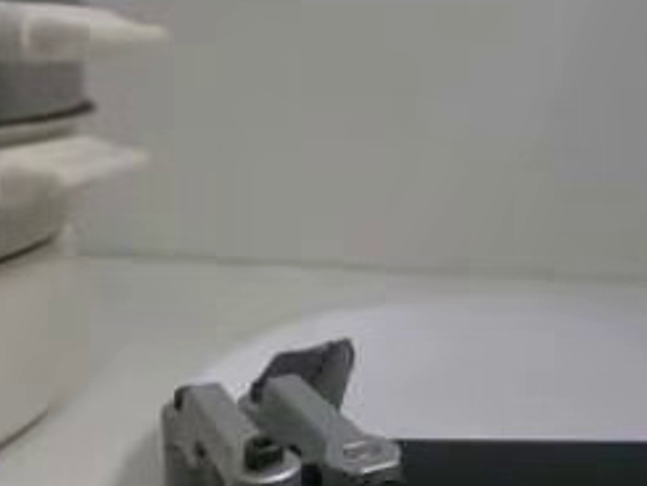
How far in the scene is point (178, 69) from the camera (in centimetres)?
71.5

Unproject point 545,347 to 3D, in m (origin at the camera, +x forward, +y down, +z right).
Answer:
(0.518, 0.063, 0.135)

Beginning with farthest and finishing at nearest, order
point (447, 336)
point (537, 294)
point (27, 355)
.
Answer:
point (537, 294), point (447, 336), point (27, 355)

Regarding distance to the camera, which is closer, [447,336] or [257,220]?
[447,336]

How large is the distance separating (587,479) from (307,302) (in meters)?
0.485

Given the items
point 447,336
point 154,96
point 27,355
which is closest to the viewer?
point 27,355

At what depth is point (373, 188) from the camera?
710mm

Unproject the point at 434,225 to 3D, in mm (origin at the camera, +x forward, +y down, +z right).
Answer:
(708, -14, 93)

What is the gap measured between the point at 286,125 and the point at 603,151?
25.7cm

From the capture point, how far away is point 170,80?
0.718 meters

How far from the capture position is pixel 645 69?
0.644 m

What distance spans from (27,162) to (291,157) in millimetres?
353

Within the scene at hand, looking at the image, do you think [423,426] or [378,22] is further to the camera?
[378,22]

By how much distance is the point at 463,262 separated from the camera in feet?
2.334

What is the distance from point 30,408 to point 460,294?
33.0 cm

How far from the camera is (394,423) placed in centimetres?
42.9

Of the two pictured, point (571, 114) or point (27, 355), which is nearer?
point (27, 355)

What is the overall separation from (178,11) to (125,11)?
4.3 cm

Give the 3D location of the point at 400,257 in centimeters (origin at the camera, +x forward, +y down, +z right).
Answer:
(72.0, 1.1, 6.5)

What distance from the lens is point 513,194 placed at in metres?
0.689

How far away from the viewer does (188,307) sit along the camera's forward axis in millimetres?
624

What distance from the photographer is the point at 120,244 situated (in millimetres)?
760

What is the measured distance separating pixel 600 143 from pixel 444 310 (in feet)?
0.756
